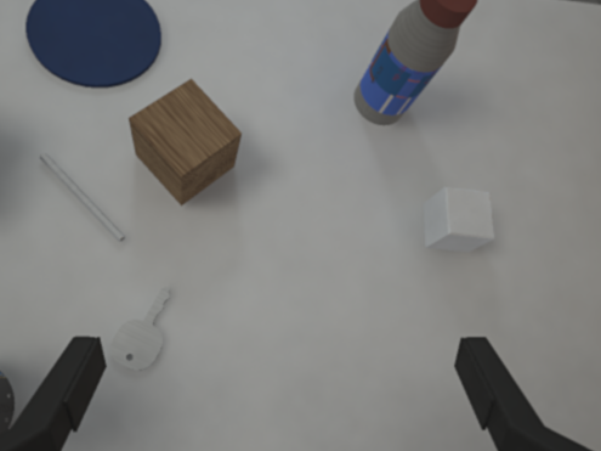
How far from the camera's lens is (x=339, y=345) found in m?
0.313

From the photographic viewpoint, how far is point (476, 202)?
33.3cm

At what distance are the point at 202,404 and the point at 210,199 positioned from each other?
0.429 ft

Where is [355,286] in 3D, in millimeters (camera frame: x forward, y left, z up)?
(329, -37, -42)

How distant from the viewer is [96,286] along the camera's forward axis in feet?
0.954

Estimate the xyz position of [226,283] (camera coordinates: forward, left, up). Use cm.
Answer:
(31.0, 4.8, -3.8)

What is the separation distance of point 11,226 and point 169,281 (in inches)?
3.92

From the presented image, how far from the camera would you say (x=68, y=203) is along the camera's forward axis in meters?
0.303

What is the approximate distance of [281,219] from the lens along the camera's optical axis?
1.092 ft

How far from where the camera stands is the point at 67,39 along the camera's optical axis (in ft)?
1.100

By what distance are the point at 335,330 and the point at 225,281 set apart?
7.9cm

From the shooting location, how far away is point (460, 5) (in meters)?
0.279

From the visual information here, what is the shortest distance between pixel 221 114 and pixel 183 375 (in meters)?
0.159

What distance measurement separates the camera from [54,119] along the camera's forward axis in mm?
319
